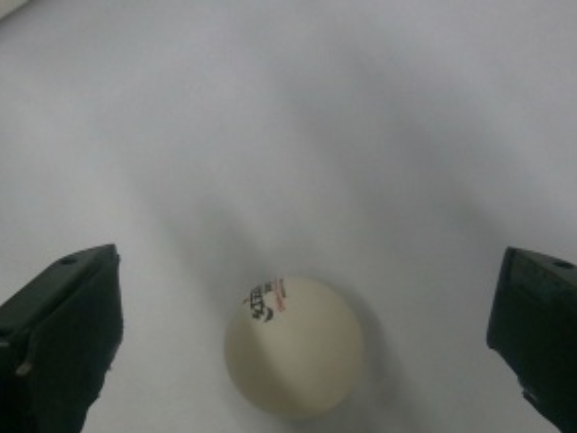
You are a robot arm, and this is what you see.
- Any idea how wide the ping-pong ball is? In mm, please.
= 39
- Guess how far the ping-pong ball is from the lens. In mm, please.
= 113
